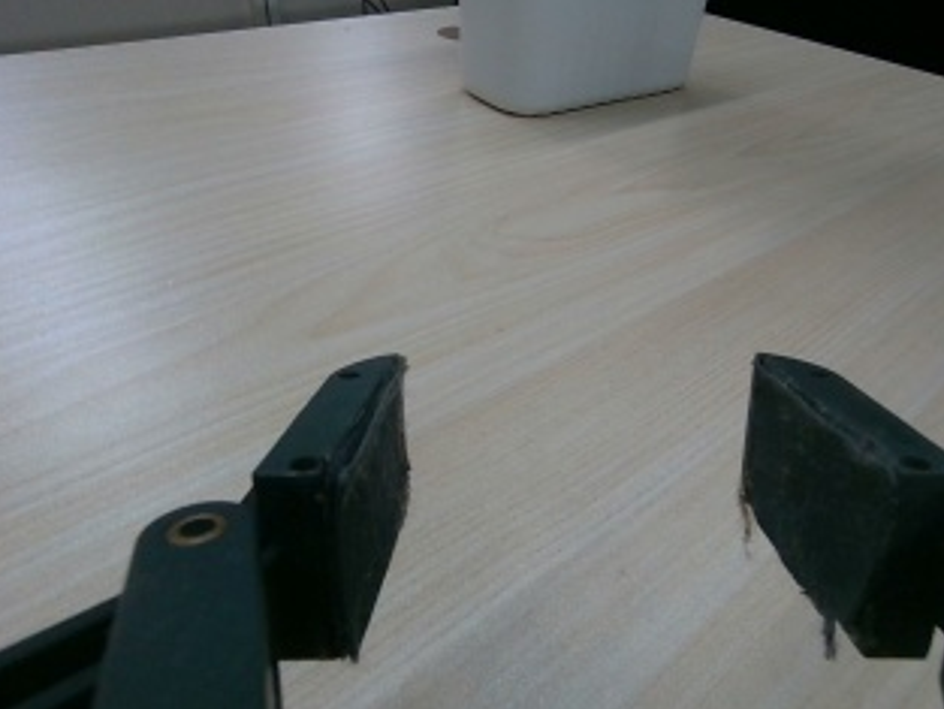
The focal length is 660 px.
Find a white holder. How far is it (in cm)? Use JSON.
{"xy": [580, 43], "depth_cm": 33.7}
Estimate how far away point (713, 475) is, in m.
0.166
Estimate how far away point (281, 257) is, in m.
0.229
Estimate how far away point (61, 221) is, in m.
0.237
